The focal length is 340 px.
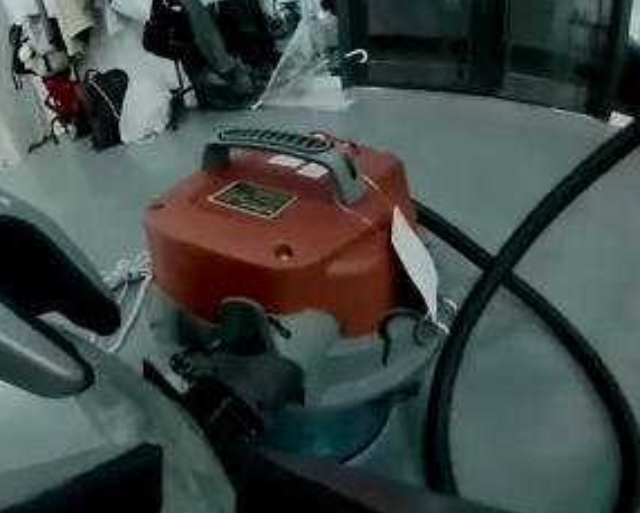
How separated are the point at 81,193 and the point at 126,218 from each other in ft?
1.368

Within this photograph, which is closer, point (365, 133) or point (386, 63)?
point (365, 133)

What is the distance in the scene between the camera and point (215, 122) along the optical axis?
1.764 m

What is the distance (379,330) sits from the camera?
0.862 ft

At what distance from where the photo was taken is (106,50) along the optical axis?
150.1 centimetres

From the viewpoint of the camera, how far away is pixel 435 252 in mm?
928

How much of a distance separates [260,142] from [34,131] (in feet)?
9.813

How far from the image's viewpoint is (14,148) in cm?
190.3

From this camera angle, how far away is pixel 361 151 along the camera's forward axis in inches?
13.63

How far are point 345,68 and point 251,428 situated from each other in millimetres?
2158

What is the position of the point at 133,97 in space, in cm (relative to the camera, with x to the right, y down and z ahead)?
(-97.9, -92.8, 159.9)

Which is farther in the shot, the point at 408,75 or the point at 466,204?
the point at 408,75

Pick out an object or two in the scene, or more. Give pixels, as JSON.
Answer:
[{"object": "black hose", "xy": [553, 321]}]

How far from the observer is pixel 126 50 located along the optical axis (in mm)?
1523

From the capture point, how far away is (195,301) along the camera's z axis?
22.5cm

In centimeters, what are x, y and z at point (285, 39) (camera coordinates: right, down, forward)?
(-16.3, -161.4, 233.7)

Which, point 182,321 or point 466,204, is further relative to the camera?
point 466,204

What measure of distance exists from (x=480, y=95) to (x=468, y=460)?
2.184 meters
